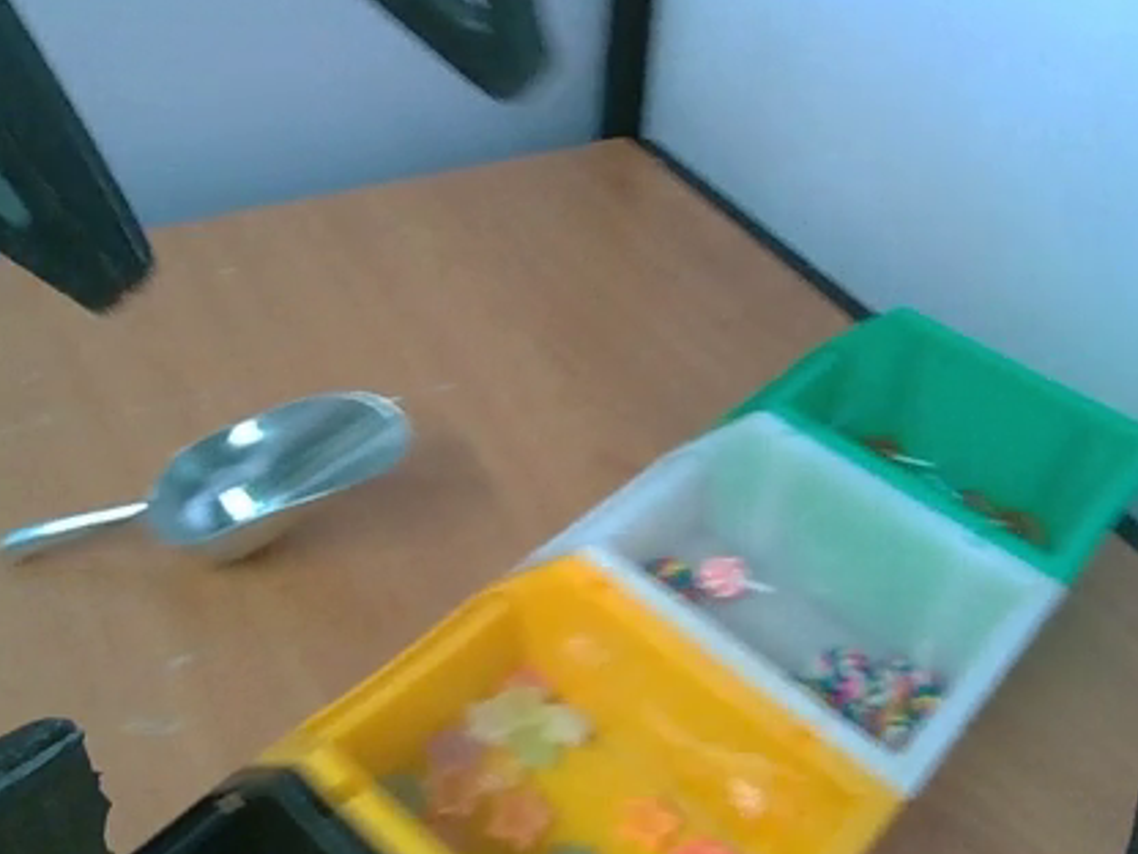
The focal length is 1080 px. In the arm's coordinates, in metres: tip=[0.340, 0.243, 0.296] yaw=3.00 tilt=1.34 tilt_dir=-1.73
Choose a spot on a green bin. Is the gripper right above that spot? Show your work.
Green bin: at (1051, 420)
Where the gripper would land: below the picture
Error right in the picture ≈ 0.213 m
Error up in the picture ≈ 0.333 m
Picture right, in the arm's axes = (cos(yaw), sin(yaw)) = (cos(3.00), sin(3.00)) = (-0.990, 0.141)
Picture up, in the arm's axes = (-sin(yaw), cos(yaw)) = (-0.141, -0.990)
Move = error right × picture right + error up × picture up = 0.213 × (-0.990, 0.141) + 0.333 × (-0.141, -0.990) = (-0.258, -0.300) m
Target = tip + move = (0.340, 0.243) + (-0.258, -0.300) = (0.082, -0.057) m
Length of the move = √((-0.258)² + (-0.300)²) = 0.396 m
Lined up (within 0.02 m)? 0.396 ≥ 0.02, so no
